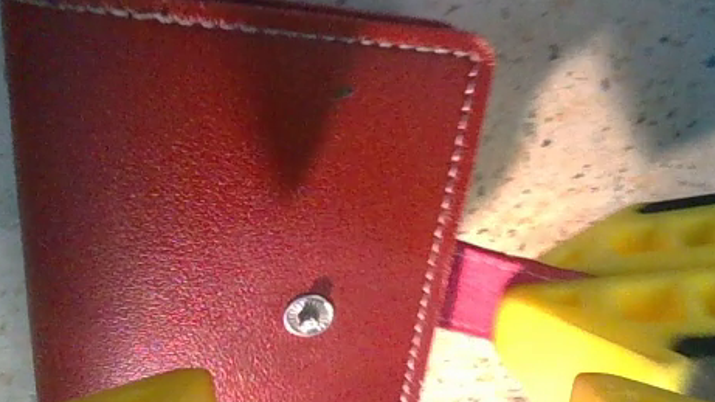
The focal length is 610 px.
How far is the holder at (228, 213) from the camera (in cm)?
10.4
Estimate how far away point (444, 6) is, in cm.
12.0
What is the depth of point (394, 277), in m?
0.11
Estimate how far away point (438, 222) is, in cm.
10.8
